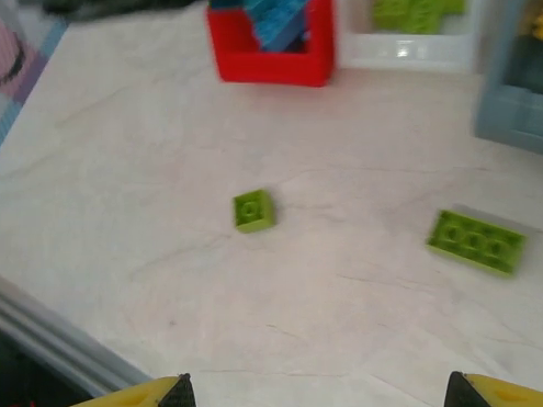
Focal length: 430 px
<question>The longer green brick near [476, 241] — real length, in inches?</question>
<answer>Approximately 2.5 in.</answer>
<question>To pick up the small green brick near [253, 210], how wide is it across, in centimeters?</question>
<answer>Approximately 3.9 cm.</answer>
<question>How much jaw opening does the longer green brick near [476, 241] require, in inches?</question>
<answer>Approximately 1.3 in.</answer>
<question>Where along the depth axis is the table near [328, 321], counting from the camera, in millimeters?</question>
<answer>Approximately 357 mm.</answer>
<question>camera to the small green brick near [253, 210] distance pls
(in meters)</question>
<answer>Approximately 0.399 m.</answer>
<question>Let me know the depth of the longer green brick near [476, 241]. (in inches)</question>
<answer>Approximately 12.4 in.</answer>
